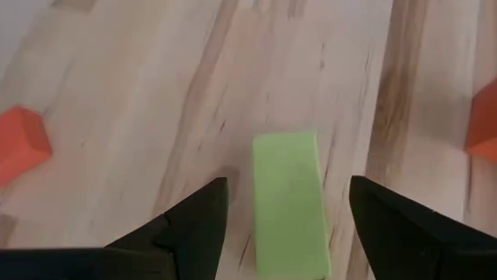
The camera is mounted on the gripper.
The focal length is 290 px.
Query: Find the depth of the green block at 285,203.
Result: About 12.1 centimetres.
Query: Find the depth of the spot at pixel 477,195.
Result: About 12.3 centimetres.
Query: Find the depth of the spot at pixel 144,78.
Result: About 16.8 centimetres.
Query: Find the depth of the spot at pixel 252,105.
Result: About 15.4 centimetres.
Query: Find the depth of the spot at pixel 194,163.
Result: About 14.9 centimetres.
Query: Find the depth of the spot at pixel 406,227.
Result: About 6.9 centimetres.
